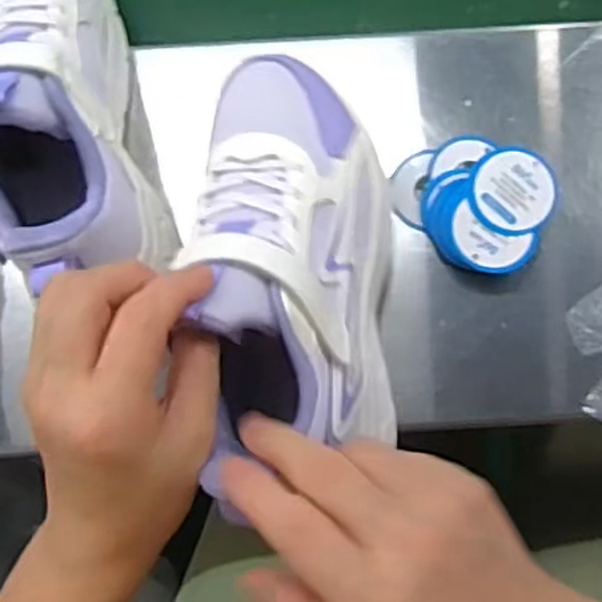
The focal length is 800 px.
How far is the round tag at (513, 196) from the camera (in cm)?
44.9
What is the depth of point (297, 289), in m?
0.321
